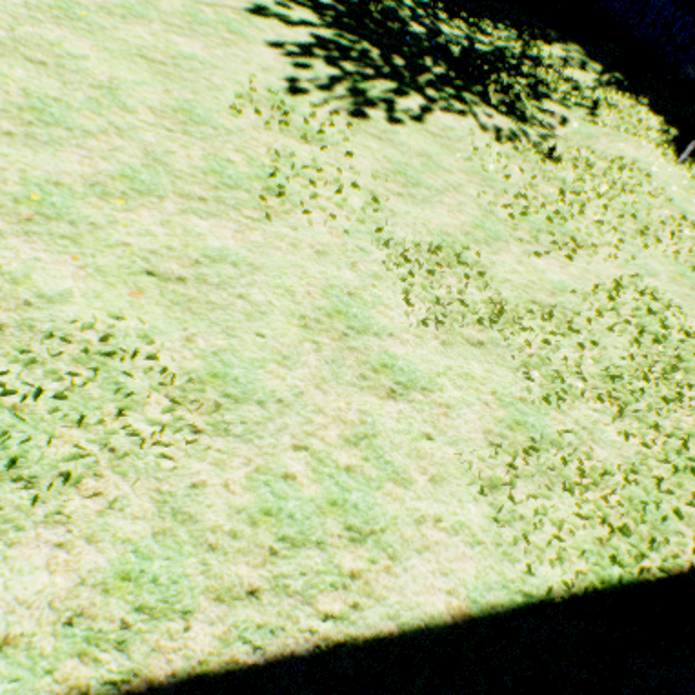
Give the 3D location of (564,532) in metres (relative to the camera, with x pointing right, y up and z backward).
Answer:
(1.75, -1.48, -4.41)

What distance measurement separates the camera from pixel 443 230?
703 centimetres

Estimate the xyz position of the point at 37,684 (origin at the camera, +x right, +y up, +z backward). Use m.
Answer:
(-1.51, -1.68, -2.98)

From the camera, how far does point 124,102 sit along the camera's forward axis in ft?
22.7

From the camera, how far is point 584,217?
836 centimetres

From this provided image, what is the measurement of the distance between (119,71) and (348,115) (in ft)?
9.55

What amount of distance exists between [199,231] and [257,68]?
3.98 m

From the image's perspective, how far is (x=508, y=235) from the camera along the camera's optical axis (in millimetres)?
7409

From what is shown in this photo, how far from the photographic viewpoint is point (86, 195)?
223 inches

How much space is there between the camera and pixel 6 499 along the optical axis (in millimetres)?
3589

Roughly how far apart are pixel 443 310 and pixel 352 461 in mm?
2239

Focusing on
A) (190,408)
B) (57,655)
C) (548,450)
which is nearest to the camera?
(57,655)

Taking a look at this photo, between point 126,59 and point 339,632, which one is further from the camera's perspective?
point 126,59

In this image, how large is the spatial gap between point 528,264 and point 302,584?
4949 mm

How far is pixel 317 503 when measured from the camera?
405cm

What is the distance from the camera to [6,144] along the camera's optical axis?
231 inches

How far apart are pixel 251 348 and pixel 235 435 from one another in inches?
34.8

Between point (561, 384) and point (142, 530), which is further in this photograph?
point (561, 384)

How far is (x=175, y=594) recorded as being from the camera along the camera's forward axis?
3421 mm

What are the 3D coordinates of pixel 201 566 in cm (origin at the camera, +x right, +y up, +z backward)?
(-86, -133, -356)

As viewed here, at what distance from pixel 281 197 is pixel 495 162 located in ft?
13.5

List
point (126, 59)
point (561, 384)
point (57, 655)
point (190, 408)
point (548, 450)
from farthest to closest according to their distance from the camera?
1. point (126, 59)
2. point (561, 384)
3. point (548, 450)
4. point (190, 408)
5. point (57, 655)

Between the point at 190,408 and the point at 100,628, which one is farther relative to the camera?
the point at 190,408
